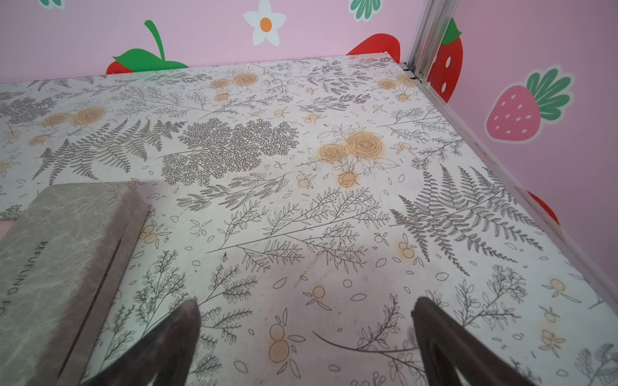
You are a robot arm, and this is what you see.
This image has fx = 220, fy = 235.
How far away from the fingertips is the grey marbled case at pixel [60, 267], in cm? Round it. Answer in a sentence.
=> The gap is 19 centimetres.
